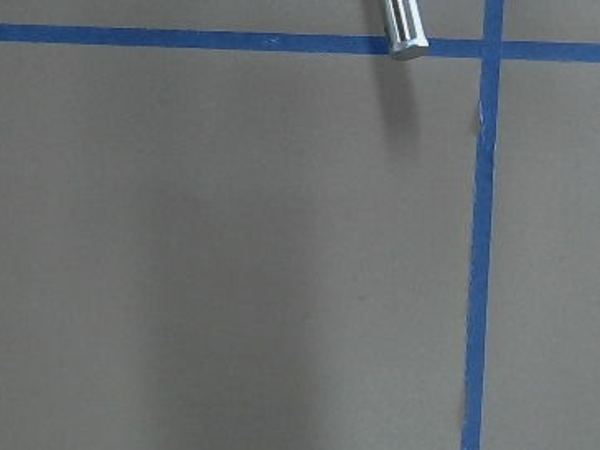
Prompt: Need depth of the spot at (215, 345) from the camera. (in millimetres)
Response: 423 millimetres, roughly.

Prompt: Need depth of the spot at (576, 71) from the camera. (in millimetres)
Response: 402 millimetres, roughly.

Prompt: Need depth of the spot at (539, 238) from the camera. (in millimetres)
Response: 404 millimetres, roughly.

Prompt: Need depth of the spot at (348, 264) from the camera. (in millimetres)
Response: 415 millimetres, roughly.

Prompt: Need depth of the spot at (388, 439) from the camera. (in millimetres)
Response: 413 millimetres, roughly.

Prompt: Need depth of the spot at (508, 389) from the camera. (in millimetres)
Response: 406 millimetres, roughly.

